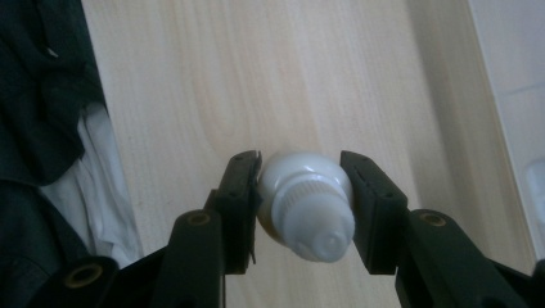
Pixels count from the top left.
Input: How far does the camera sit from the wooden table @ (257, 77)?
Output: The picture puts the wooden table at a depth of 15.2 centimeters.
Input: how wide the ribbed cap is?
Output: The breadth of the ribbed cap is about 2.2 centimeters.
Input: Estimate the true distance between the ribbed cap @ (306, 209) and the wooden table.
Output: The 3D distance between the ribbed cap and the wooden table comes to 9.9 centimeters.
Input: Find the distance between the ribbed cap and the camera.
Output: The distance from the camera to the ribbed cap is 7.2 centimeters.
